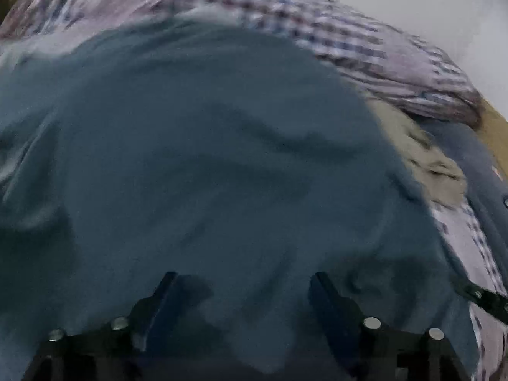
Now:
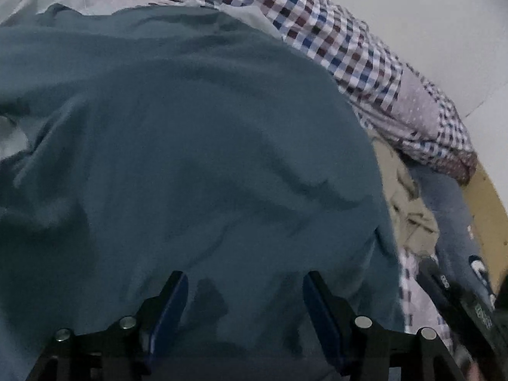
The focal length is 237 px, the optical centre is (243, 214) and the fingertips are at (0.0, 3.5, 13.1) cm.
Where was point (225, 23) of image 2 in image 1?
[180, 24]
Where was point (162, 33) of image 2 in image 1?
[117, 46]
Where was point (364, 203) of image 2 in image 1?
[363, 148]
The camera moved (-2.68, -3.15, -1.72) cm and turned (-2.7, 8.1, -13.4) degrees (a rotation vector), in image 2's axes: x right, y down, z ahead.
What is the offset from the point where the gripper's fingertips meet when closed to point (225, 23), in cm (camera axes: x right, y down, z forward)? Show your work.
Match in image 1: (180, 24)
Lens distortion: too large to triangulate
Estimated depth ~ 19.0 cm
Right of the camera ~ -1.9 cm
Down from the camera ~ -20.3 cm
Offset = (right, down, depth) - fingertips = (-1.9, -20.3, 19.0) - (0.0, 3.5, 13.1) = (-1.9, -23.8, 5.9) cm
Between the fingers? no
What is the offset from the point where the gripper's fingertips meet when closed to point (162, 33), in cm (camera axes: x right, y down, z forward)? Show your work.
Match in image 1: (117, 46)
Lens distortion: too large to triangulate
Estimated depth ~ 14.3 cm
Right of the camera ~ -6.6 cm
Down from the camera ~ -14.8 cm
Offset = (right, down, depth) - fingertips = (-6.6, -14.8, 14.3) - (0.0, 3.5, 13.1) = (-6.6, -18.3, 1.2) cm
Between the fingers? no
